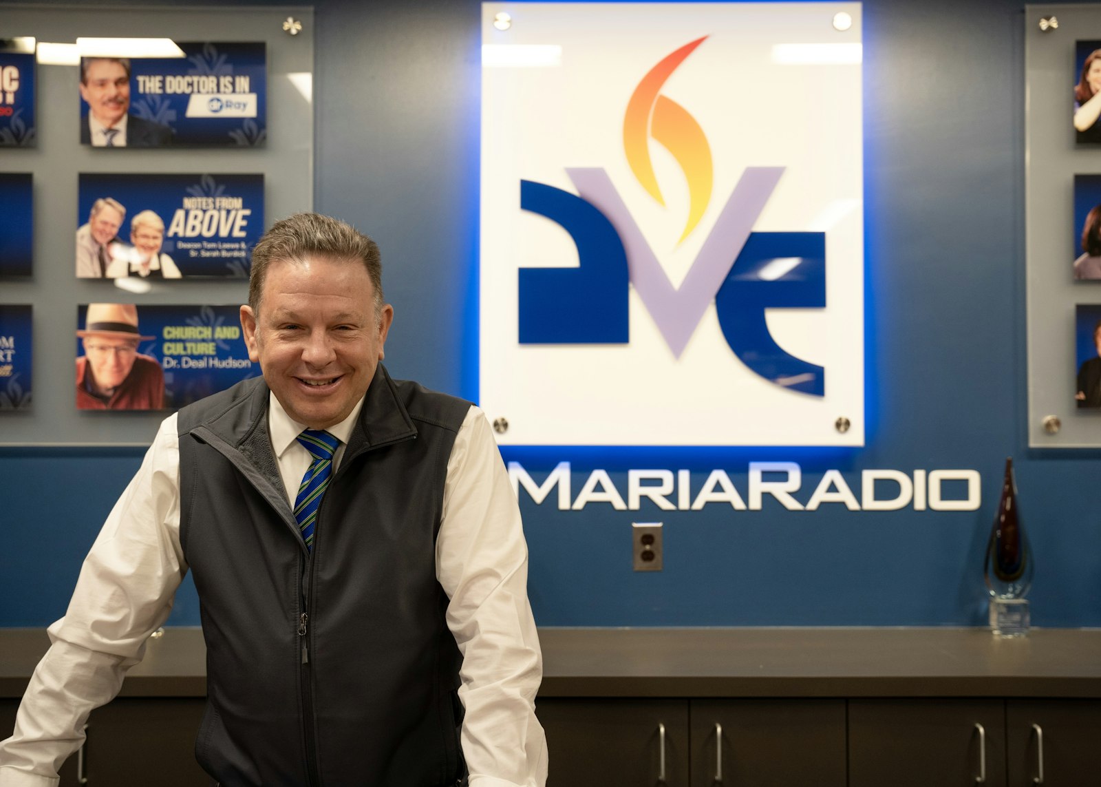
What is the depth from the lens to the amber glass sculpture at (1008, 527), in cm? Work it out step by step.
Opposite edges: (1009, 457), (1008, 599)
Physical size across the line of sight ≈ 39.1 cm
Size in the image = √((1009 − 1008)² + (599 − 457)²) = 142 px
Focal length ≈ 870 px
Distance from the camera = focal length × physical size ÷ size in the image = 870 × 39.1 ÷ 142 = 239.6 cm
